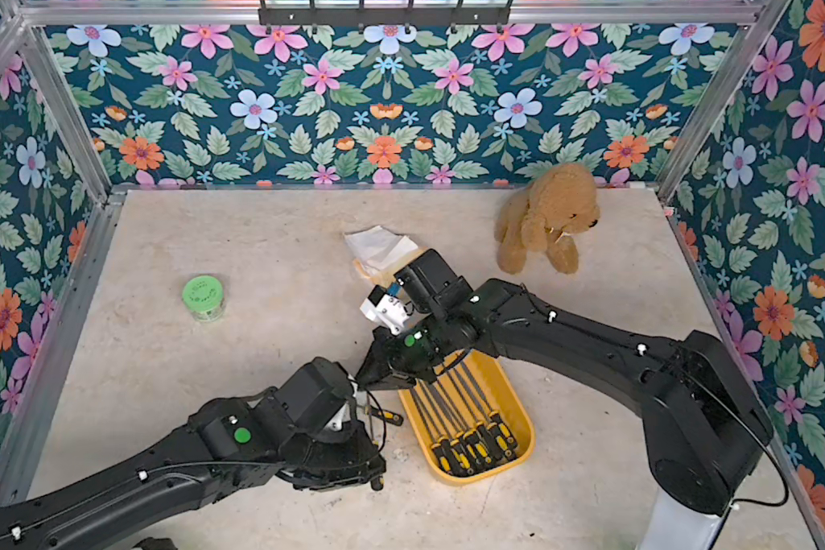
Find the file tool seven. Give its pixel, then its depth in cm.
(442, 444), 87.7 cm
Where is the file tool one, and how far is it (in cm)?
(502, 432), 88.5 cm
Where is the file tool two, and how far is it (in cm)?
(491, 436), 88.5 cm
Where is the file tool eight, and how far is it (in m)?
(395, 419), 0.900 m
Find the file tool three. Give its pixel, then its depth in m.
(474, 429), 0.897 m
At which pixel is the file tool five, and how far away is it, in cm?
(462, 442), 88.0 cm
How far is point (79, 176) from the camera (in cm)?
120.5
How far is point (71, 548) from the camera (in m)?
0.448
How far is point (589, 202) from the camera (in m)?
0.970
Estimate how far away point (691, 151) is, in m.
1.170
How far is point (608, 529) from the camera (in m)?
0.822
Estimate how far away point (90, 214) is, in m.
1.251
